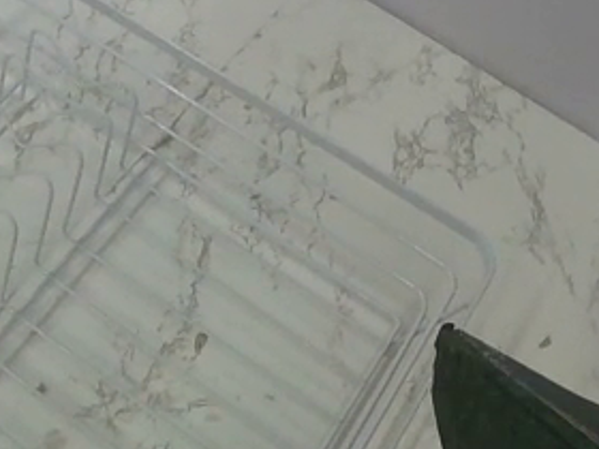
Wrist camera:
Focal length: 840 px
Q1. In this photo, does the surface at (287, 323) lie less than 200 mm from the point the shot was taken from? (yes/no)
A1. No

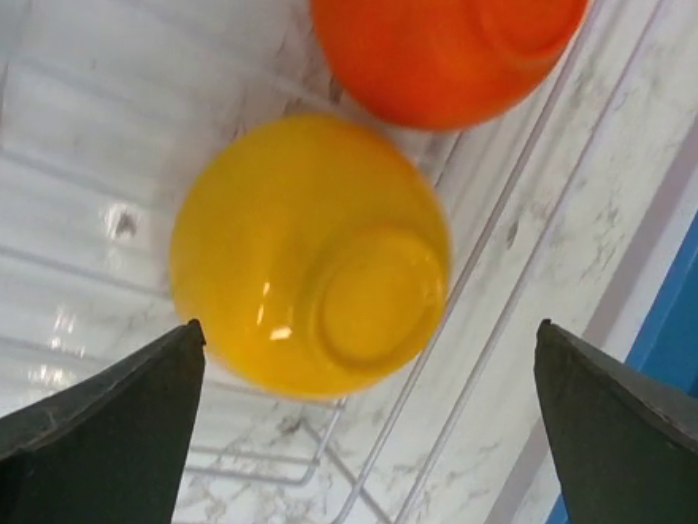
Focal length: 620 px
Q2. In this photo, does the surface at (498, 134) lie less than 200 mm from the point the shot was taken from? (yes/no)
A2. No

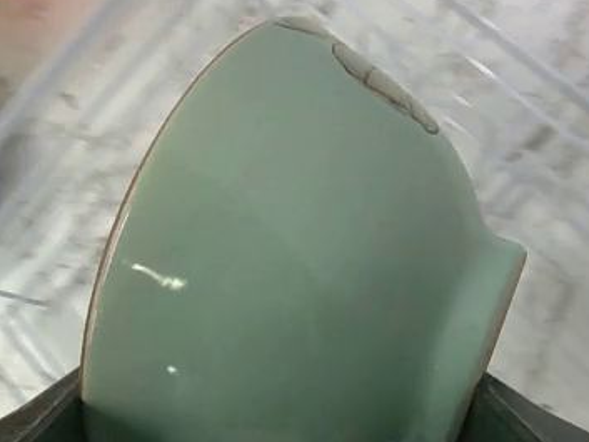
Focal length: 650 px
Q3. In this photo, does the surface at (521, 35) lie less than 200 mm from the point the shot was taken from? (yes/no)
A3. No

